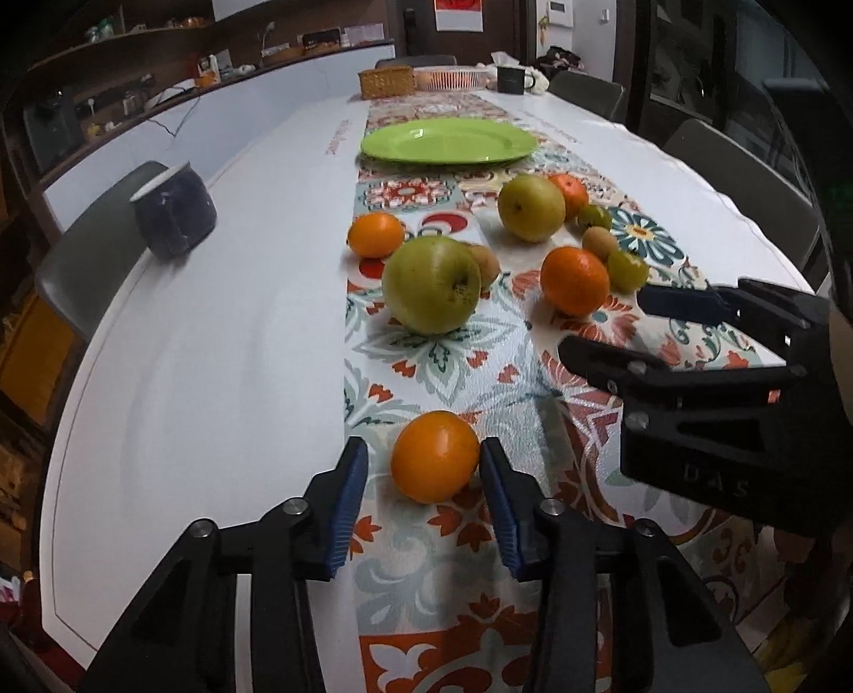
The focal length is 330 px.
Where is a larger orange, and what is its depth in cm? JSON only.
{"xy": [436, 451], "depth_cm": 10.8}
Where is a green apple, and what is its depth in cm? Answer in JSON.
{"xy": [431, 280], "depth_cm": 14.0}
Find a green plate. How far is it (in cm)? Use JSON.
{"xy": [442, 140], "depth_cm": 36.3}
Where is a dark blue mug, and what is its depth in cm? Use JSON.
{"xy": [176, 212], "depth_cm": 22.9}
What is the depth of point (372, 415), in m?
0.149
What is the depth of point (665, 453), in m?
0.066
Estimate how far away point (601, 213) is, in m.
0.206
